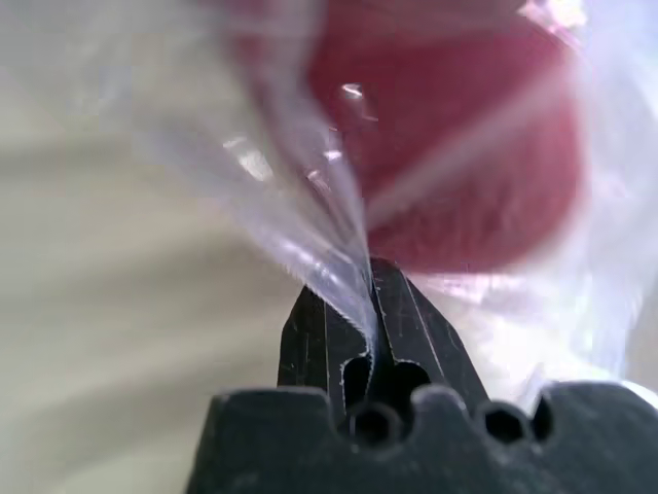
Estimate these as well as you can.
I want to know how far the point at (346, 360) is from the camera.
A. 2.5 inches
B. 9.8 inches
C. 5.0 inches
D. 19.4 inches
A. 2.5 inches
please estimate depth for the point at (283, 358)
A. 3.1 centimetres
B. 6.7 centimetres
B. 6.7 centimetres
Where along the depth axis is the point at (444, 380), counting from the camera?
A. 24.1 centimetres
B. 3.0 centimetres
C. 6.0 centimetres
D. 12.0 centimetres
C. 6.0 centimetres
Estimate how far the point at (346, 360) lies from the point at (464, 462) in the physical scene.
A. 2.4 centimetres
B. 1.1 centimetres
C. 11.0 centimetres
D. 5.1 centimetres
A. 2.4 centimetres
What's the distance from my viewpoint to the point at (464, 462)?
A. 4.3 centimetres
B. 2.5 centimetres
A. 4.3 centimetres
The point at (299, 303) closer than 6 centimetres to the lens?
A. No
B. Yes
A. No
